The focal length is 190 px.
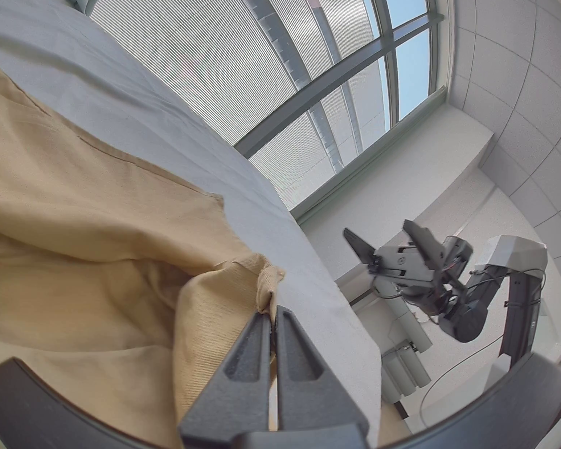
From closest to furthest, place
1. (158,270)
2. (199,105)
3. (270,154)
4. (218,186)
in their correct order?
1. (158,270)
2. (218,186)
3. (199,105)
4. (270,154)

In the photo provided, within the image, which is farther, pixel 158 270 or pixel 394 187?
pixel 394 187

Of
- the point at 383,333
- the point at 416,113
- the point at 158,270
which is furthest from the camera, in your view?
the point at 383,333

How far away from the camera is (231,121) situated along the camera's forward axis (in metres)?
1.15

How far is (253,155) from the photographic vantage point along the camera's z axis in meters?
1.38

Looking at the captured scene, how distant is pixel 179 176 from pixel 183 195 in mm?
37

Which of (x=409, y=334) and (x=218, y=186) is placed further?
(x=409, y=334)

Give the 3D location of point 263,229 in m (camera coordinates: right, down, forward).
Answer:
(-0.050, 0.014, 0.557)

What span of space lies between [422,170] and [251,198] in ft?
6.71

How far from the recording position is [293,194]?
1945 mm

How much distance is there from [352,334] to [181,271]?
0.68m

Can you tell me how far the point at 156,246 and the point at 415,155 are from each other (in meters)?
2.46

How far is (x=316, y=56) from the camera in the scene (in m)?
1.04

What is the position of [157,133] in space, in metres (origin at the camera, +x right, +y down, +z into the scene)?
(-0.267, -0.197, 0.332)

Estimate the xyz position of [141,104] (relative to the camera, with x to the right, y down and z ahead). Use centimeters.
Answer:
(-33.4, -28.7, 32.8)

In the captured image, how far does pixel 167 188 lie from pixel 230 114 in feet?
3.63

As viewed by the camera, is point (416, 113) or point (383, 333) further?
point (383, 333)

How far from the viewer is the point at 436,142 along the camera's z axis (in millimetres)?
1728

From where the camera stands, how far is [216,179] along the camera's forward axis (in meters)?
0.48

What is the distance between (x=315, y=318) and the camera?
0.43 m

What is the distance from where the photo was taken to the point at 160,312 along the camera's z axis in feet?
0.44

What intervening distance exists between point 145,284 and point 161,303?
2.2 centimetres

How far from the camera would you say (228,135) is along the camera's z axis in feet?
4.05
